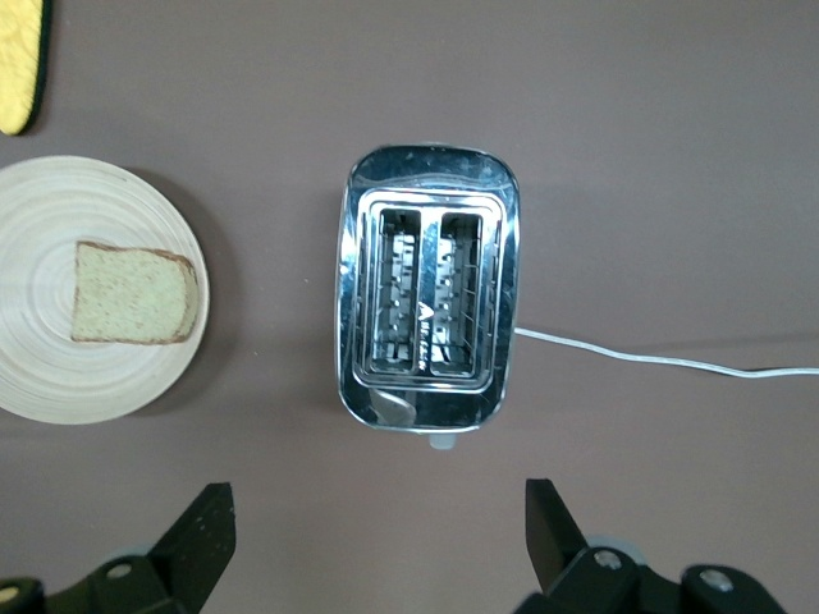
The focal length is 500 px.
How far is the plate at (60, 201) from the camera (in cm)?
57.8
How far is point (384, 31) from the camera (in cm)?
57.5
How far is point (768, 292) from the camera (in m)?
0.601
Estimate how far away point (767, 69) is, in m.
0.580
